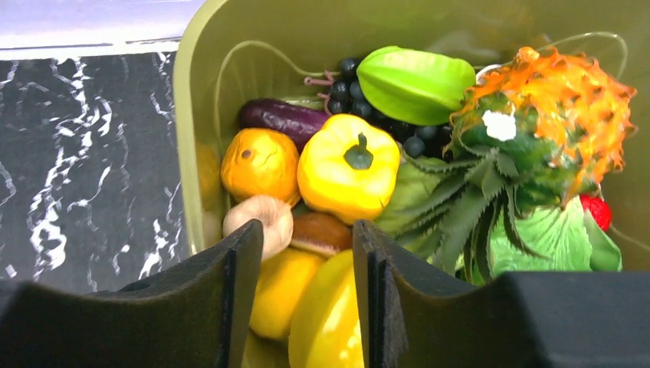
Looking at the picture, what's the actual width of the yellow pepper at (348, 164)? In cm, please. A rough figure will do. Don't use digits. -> Seven centimetres
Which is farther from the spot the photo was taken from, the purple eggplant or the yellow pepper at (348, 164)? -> The purple eggplant
